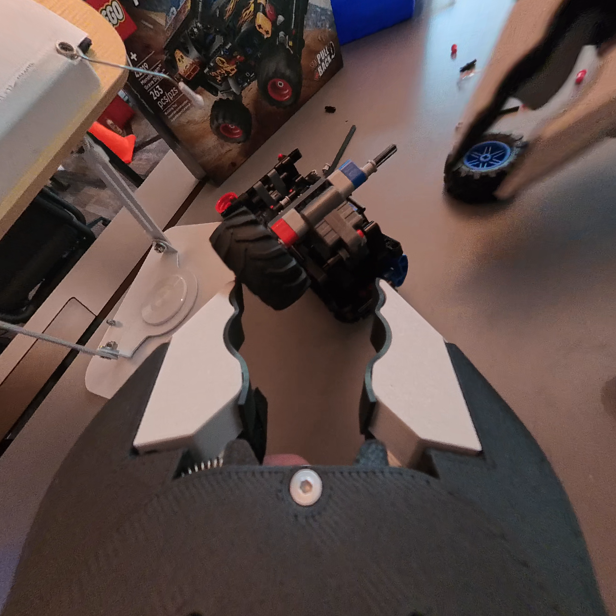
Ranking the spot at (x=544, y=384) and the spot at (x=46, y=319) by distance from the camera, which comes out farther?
the spot at (x=46, y=319)
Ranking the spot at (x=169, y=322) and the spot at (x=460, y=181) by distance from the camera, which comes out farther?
the spot at (x=169, y=322)
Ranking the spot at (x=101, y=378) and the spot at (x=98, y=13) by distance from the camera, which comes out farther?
the spot at (x=101, y=378)
